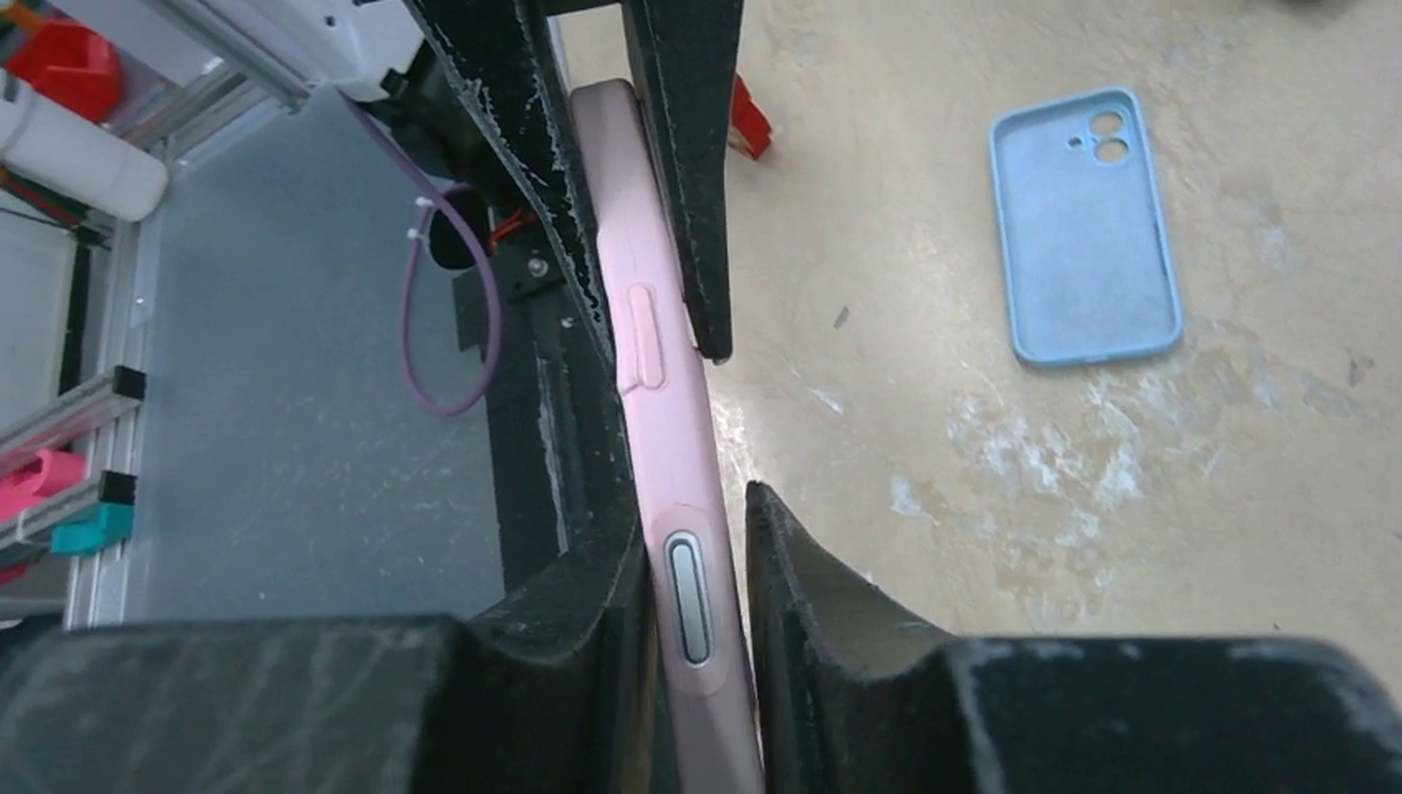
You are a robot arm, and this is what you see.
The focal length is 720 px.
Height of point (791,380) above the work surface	0.0 cm
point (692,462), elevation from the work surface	28.5 cm
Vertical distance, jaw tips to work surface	24.4 cm
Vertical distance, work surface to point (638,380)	28.8 cm
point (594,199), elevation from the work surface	29.5 cm
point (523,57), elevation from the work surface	31.5 cm
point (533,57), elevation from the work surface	31.4 cm
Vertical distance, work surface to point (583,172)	29.8 cm
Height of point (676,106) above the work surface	29.9 cm
